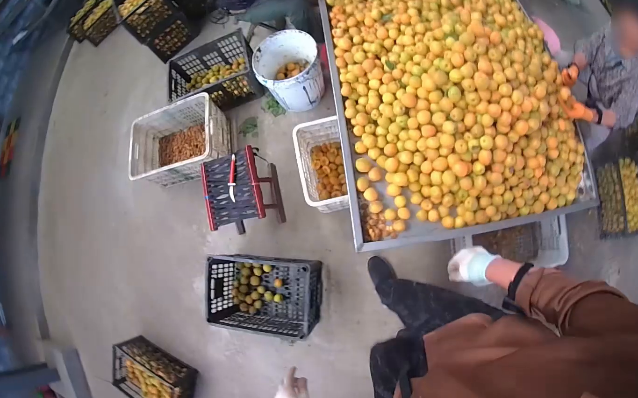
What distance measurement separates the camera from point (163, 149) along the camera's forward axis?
1480 mm

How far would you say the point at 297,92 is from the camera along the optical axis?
1.22m

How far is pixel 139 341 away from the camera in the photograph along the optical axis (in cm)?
128.5

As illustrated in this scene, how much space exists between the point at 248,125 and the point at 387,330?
48.83 inches

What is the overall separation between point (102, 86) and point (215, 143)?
3.689ft

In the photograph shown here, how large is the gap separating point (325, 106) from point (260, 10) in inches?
24.76

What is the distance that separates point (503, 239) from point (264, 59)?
142.5 centimetres

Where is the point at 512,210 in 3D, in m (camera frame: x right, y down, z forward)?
(0.646, 0.040, 0.804)

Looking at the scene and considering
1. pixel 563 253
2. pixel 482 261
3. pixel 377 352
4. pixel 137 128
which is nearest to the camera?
pixel 482 261

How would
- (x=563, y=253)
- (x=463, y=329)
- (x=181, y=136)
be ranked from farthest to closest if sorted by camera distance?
(x=181, y=136), (x=563, y=253), (x=463, y=329)

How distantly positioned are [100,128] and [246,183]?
4.331 ft

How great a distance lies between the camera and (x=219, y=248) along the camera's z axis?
4.450 ft

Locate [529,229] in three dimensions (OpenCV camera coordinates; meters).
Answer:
(1.018, 0.155, 1.113)

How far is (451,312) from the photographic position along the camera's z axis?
21.73 inches

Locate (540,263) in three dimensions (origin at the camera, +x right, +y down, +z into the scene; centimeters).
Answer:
(104.8, 31.3, 104.1)

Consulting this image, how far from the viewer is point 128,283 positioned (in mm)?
1379

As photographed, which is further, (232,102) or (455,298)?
(232,102)

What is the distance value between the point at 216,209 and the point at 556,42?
225.0 centimetres

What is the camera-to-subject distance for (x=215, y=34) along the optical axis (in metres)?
1.30

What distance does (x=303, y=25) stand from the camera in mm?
1255

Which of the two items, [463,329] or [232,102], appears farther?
[232,102]

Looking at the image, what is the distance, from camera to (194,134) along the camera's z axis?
1.46 m
